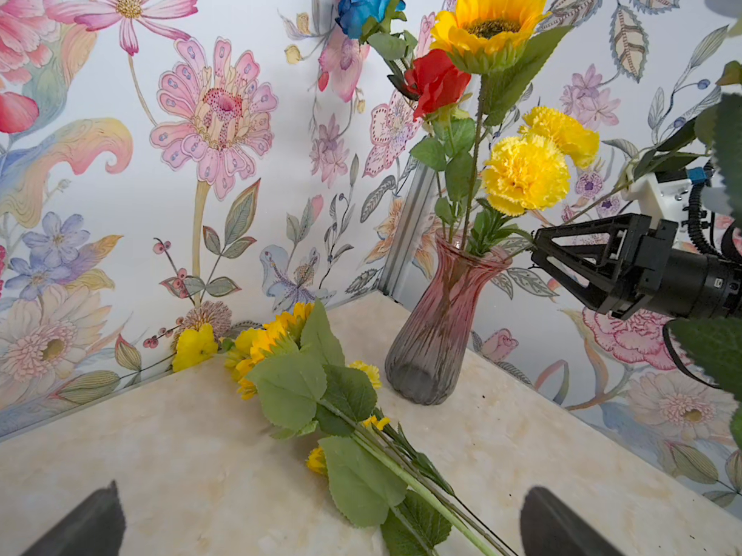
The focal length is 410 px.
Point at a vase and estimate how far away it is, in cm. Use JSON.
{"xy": [423, 362], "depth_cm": 55.6}
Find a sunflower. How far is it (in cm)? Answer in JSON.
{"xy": [483, 34], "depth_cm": 33.2}
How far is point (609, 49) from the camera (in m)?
0.607
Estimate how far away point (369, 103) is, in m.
0.595
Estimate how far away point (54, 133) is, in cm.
32.1
